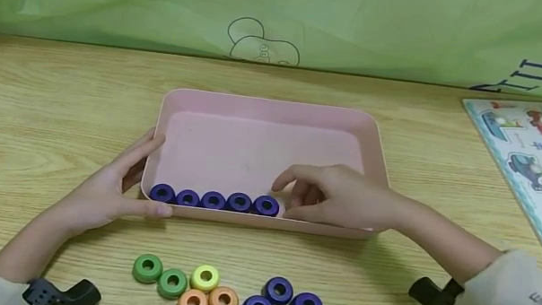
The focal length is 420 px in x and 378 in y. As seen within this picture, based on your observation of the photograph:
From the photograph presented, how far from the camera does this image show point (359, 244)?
489 mm

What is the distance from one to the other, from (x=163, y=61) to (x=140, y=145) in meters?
0.223

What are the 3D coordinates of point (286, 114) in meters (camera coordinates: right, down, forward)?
(0.019, -0.054, 0.552)

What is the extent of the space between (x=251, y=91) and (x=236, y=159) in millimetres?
135

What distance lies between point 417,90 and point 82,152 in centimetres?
48.9

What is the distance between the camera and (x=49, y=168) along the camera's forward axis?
1.505 ft

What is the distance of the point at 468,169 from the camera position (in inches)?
23.19

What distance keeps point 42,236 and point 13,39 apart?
0.400 metres

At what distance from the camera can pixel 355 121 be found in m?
0.563

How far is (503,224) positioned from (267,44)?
0.375 m

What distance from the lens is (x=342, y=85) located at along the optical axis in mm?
652

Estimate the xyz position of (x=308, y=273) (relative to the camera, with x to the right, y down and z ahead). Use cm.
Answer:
(3.7, 13.8, 45.7)

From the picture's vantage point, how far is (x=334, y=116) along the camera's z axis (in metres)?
0.562

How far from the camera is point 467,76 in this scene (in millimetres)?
624

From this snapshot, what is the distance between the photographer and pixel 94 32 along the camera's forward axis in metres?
0.593

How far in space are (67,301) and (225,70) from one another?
41.1 cm

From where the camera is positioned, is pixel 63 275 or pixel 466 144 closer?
pixel 63 275

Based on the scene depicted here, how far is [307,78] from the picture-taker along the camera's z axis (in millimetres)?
653

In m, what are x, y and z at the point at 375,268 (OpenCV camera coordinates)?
(0.107, 0.134, 0.476)

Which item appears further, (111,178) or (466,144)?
(466,144)
